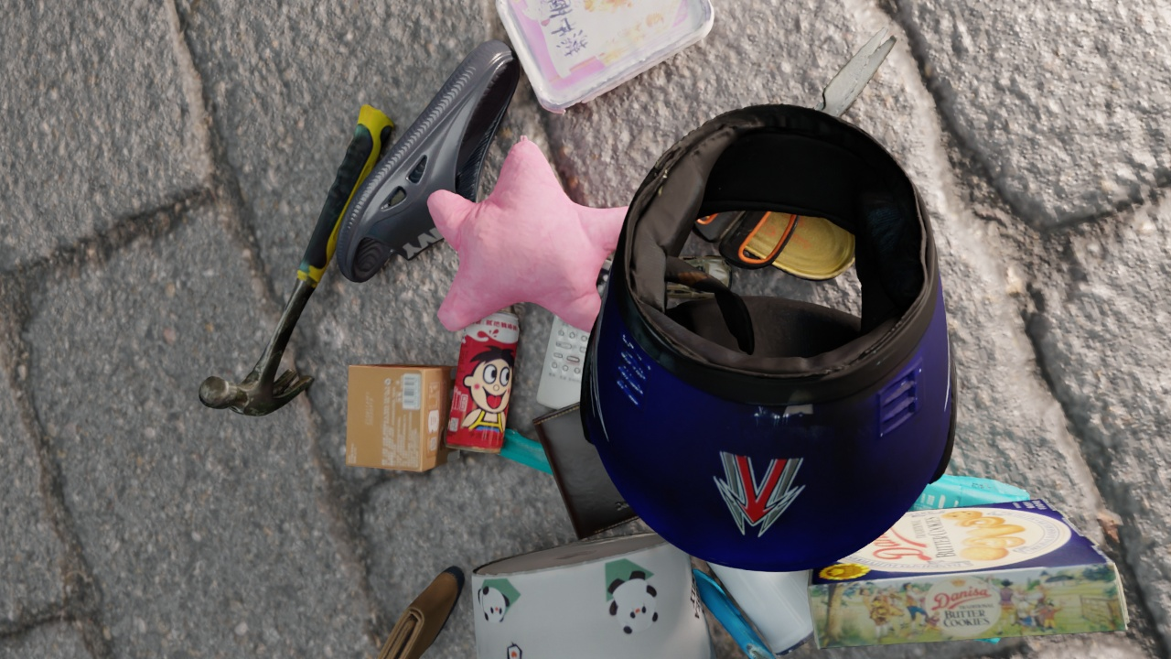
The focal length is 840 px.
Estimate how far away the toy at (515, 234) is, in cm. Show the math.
Edge pixels: (428, 209), (626, 209)
Physical span across the view ≈ 17.8 cm
Span in pixels = 626 − 428 = 198 px
Distance from the camera = focal length × physical span ÷ span in pixels = 840 × 17.8 ÷ 198 = 75.5 cm
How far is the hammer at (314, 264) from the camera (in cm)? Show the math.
Edge pixels: (392, 121), (225, 408)
Physical span across the view ≈ 32.7 cm
Span in pixels = √((392 − 225)² + (408 − 121)²) = 332 px
Distance from the camera = focal length × physical span ÷ span in pixels = 840 × 32.7 ÷ 332 = 82.7 cm
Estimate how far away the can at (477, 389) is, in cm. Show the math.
Edge pixels: (494, 312), (473, 451)
Physical span across the view ≈ 13.3 cm
Span in pixels = √((494 − 473)² + (451 − 312)²) = 141 px
Distance from the camera = focal length × physical span ÷ span in pixels = 840 × 13.3 ÷ 141 = 79.2 cm
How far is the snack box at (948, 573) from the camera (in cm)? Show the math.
Edge pixels: (808, 591), (1118, 572)
Physical span across the view ≈ 22.1 cm
Span in pixels = √((1118 − 808)² + (591 − 572)²) = 311 px
Distance from the camera = focal length × physical span ÷ span in pixels = 840 × 22.1 ÷ 311 = 59.7 cm
